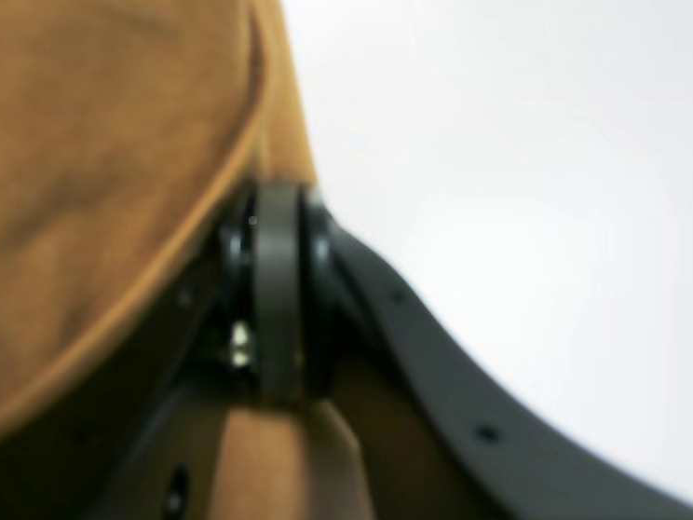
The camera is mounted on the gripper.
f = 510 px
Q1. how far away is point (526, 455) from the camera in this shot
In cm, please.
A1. 6 centimeters

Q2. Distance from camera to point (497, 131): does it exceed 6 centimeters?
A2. yes

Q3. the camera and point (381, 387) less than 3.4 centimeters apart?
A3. no

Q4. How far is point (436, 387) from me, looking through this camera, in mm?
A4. 66 millimeters

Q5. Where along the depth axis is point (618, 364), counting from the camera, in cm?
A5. 15 centimeters

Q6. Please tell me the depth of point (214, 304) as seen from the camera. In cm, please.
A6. 8 centimeters

